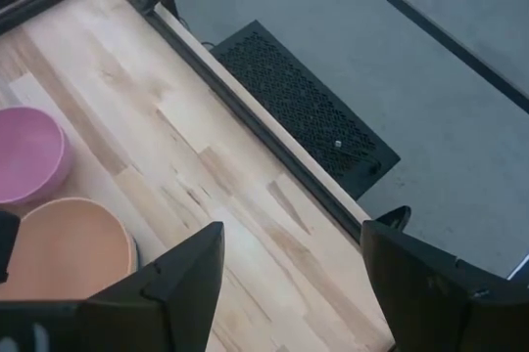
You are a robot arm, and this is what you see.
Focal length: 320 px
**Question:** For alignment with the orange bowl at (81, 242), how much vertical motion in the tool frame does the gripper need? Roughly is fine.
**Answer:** down 18 cm

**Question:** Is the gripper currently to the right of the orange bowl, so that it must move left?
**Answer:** yep

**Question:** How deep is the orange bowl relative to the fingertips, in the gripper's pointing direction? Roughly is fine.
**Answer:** ~28 cm

